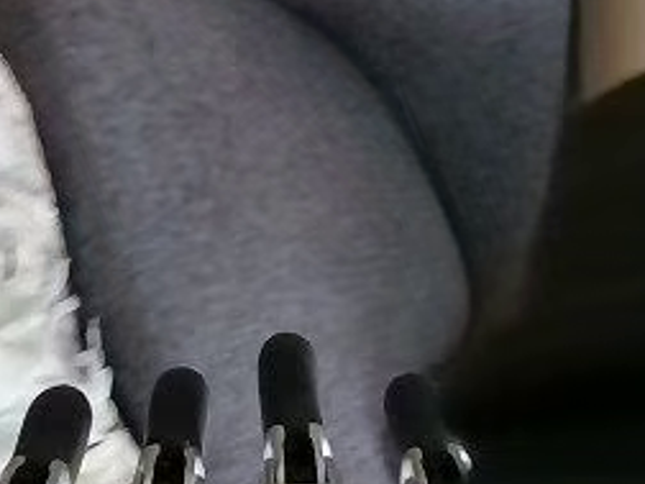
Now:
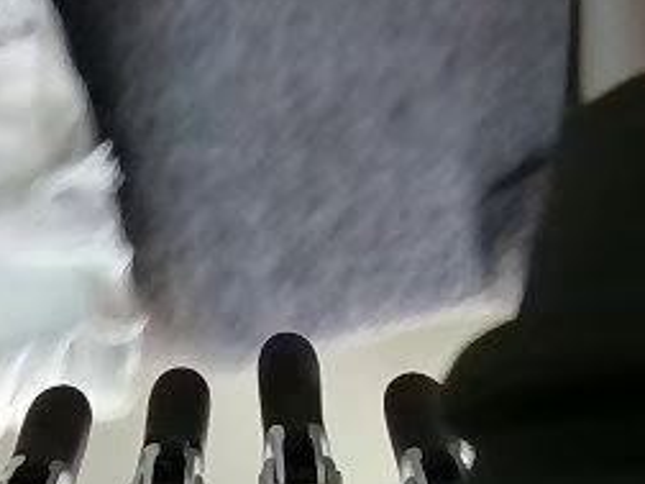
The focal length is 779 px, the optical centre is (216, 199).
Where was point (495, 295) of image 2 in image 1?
out of view
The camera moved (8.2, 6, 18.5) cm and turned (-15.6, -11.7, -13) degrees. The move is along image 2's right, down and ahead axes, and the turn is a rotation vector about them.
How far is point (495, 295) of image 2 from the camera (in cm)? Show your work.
In image 1: out of view, so can't triangulate
Estimated depth ≈ 39.3 cm
